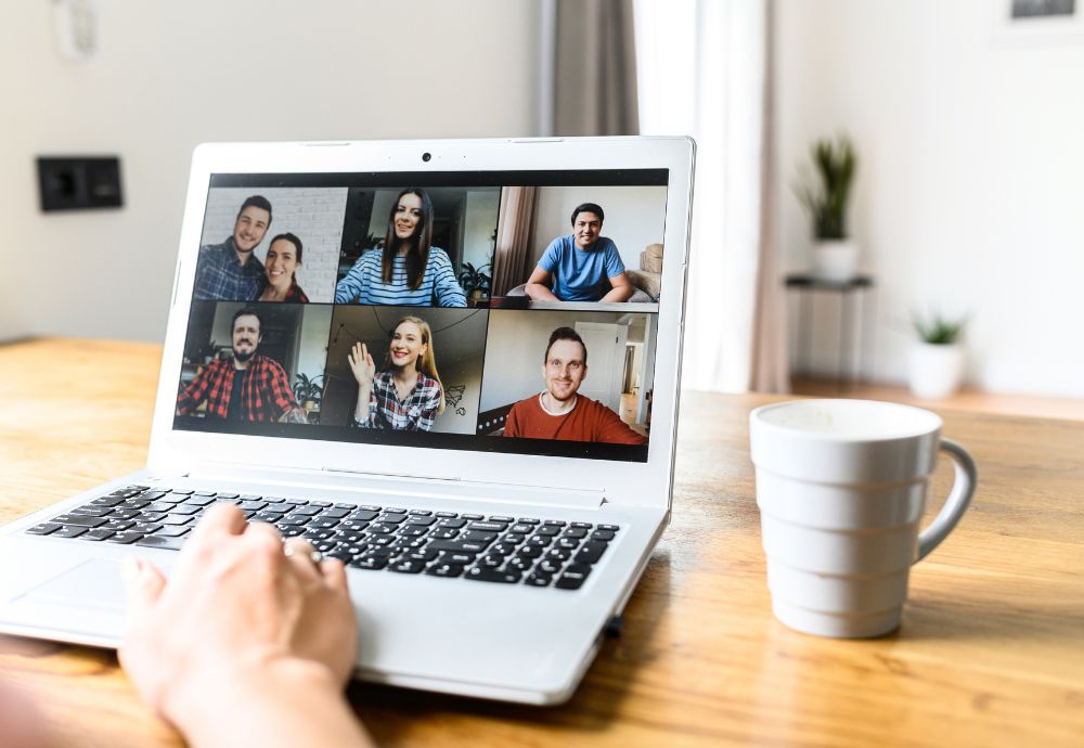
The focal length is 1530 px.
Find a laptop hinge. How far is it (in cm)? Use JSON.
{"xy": [405, 487], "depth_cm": 98.6}
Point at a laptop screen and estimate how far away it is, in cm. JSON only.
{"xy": [429, 308], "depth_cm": 102.2}
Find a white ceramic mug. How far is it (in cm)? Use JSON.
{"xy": [849, 508], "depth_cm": 78.4}
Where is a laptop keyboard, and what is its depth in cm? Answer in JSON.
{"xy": [360, 533], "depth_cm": 89.8}
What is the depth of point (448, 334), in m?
1.013
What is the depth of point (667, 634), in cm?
82.0
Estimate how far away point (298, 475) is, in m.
1.011
